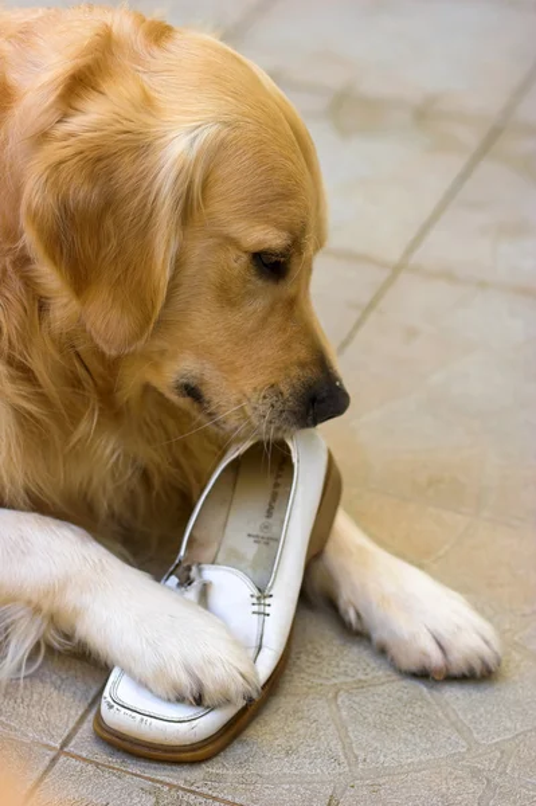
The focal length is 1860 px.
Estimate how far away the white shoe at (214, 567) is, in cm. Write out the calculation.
Opposite edges: (314, 429), (148, 759)
Physical size parallel to the image plane ≈ 25.9 cm
Size in the image = √((314 − 148)² + (759 − 429)²) = 369 px
Distance from the camera = focal length × physical size / size in the image = 1860 × 25.9 / 369 = 130.6 cm
